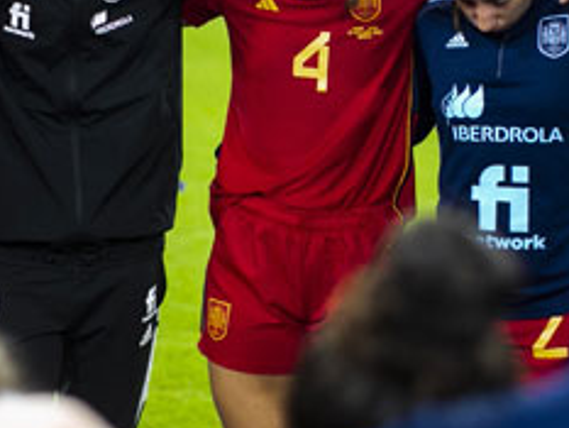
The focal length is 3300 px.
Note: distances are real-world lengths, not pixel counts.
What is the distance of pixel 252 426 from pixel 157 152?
3.58 ft

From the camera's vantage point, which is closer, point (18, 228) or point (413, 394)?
point (413, 394)

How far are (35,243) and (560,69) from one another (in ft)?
6.05

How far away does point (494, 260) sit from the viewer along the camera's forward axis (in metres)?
4.02

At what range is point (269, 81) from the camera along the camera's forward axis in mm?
11193

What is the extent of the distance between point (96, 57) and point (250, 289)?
104 cm

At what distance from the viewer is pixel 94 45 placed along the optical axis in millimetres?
10898

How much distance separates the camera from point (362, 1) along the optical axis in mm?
11038

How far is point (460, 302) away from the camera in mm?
3824

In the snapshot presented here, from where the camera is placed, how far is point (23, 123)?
1087cm

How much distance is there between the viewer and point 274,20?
11.1 metres

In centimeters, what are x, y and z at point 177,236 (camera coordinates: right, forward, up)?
(-69, 2107, -14)

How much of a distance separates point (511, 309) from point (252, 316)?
0.98 m

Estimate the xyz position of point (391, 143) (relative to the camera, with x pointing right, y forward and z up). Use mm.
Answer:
(367, 11287, 242)

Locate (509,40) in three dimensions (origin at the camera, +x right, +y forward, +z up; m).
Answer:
(0.72, 10.58, 0.55)

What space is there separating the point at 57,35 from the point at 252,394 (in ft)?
5.11

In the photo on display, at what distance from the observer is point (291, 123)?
11.2 metres

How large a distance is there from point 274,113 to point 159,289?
799 mm

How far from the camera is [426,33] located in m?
10.9
